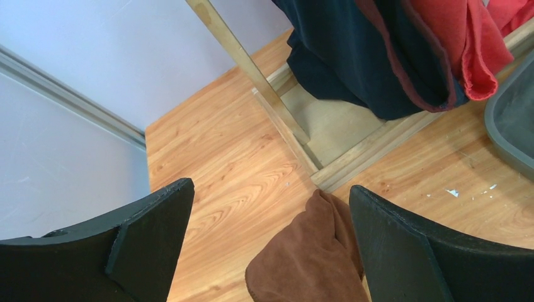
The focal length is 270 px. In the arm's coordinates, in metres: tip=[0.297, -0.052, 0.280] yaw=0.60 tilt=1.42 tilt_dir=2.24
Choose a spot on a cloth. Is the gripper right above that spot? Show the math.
Cloth: pixel (306, 267)
Where the gripper would land: (363, 261)
Gap right in the picture ≈ -0.059 m
Gap up in the picture ≈ -0.012 m
Picture right, in the arm's axes = (cos(yaw), sin(yaw)) = (cos(0.60), sin(0.60)) = (0.825, 0.565)
Picture up, in the arm's axes = (-sin(yaw), cos(yaw)) = (-0.565, 0.825)
Move = gap right × picture right + gap up × picture up = -0.059 × (0.825, 0.565) + (-0.012) × (-0.565, 0.825) = (-0.042, -0.043) m
Target = tip + move = (0.297, -0.052) + (-0.042, -0.043) = (0.255, -0.095) m
Length of the move = √((-0.042)² + (-0.043)²) = 0.060 m
Lined up (within 0.02 m)? 0.060 ≥ 0.02, so no
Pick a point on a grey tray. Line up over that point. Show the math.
Grey tray: pixel (509, 113)
Where the gripper would land: (363, 261)
Gap right in the picture ≈ 0.208 m
Gap up in the picture ≈ 0.162 m
Picture right, in the arm's axes = (cos(yaw), sin(yaw)) = (cos(0.60), sin(0.60)) = (0.825, 0.565)
Picture up, in the arm's axes = (-sin(yaw), cos(yaw)) = (-0.565, 0.825)
Move = gap right × picture right + gap up × picture up = 0.208 × (0.825, 0.565) + 0.162 × (-0.565, 0.825) = (0.080, 0.251) m
Target = tip + move = (0.297, -0.052) + (0.080, 0.251) = (0.377, 0.199) m
Length of the move = √(0.080² + 0.251²) = 0.263 m
Lined up before the move (within 0.02 m)? 0.263 ≥ 0.02, so no
